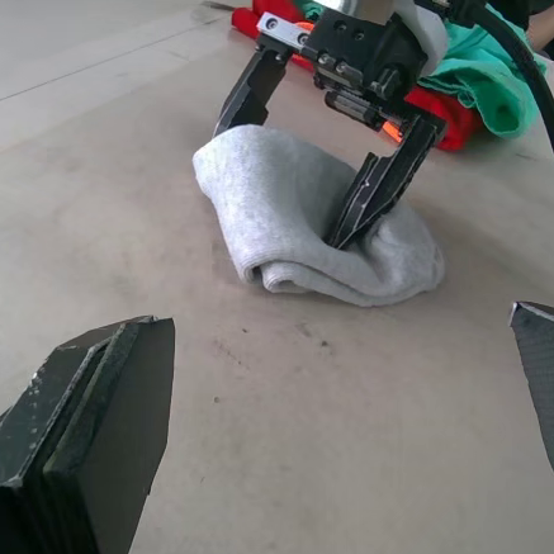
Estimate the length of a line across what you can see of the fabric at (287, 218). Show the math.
Real span ≈ 12.2 cm
Edge pixels: (195, 172), (430, 289)
Span in pixels = √((430 − 195)² + (289 − 172)²) = 263 px
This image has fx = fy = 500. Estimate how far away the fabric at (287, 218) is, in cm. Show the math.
Depth = focal length × real span / span in pixels = 500 × 12.2 / 263 = 23.2 cm
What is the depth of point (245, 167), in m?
0.213
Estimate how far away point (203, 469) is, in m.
0.153
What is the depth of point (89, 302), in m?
0.181
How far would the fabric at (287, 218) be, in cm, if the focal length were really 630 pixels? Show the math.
Depth = focal length × real span / span in pixels = 630 × 12.2 / 263 = 29.2 cm
